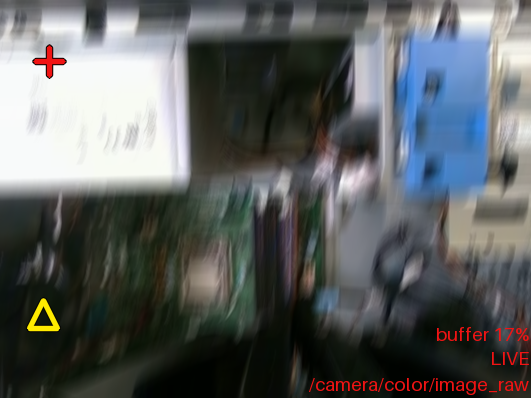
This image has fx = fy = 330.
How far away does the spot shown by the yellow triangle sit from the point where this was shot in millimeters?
The camera is 237 millimetres from the spot shown by the yellow triangle.
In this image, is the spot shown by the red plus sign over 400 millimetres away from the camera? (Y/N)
N.
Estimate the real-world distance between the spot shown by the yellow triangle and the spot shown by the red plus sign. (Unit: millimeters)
Close to 175 millimetres.
